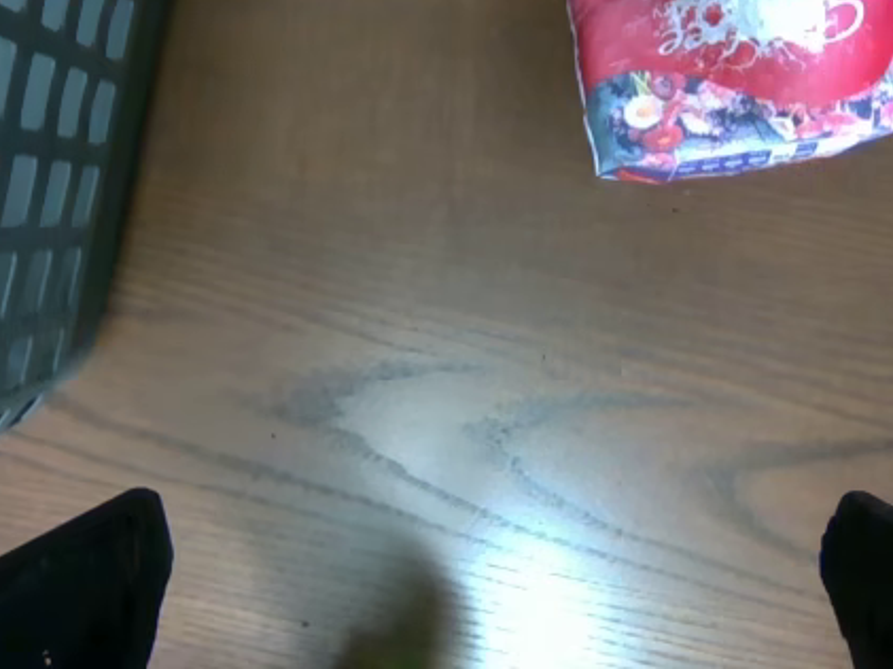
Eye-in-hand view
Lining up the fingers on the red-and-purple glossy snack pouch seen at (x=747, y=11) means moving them 9.9 centimeters to the right and 5.2 centimeters up.
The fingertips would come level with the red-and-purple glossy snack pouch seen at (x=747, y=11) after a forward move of 21.2 centimeters.
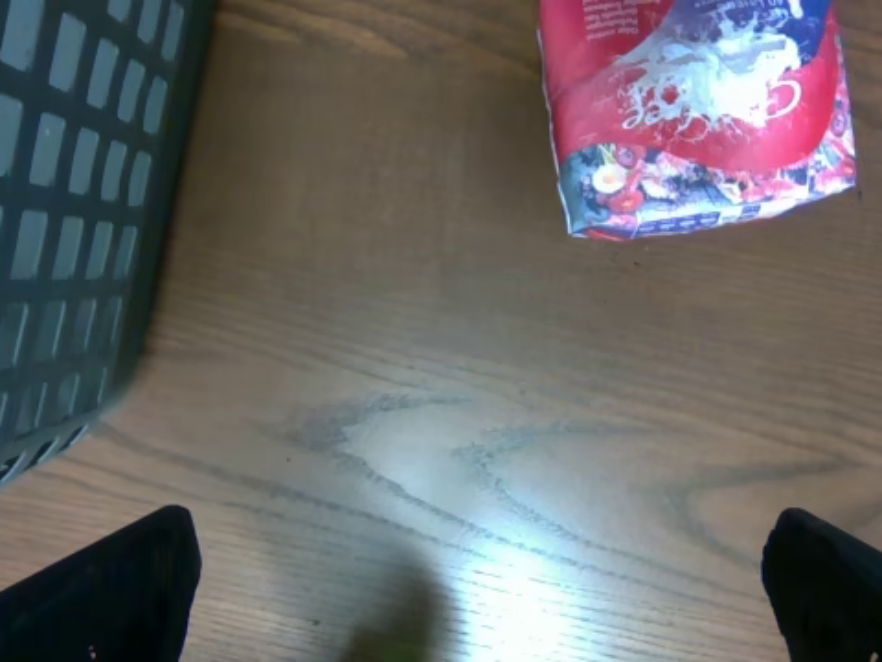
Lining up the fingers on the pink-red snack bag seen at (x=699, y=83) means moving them 9.8 centimeters to the right and 5.5 centimeters up.
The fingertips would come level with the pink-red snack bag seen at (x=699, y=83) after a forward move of 21.2 centimeters.
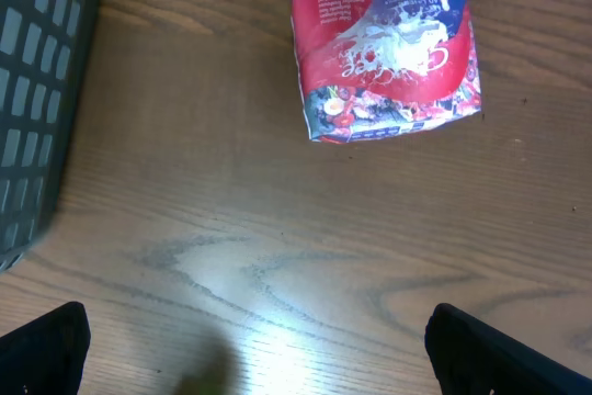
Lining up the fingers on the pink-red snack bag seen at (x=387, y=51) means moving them 9.8 centimeters to the right and 5.5 centimeters up.
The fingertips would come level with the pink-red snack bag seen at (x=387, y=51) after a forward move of 21.2 centimeters.
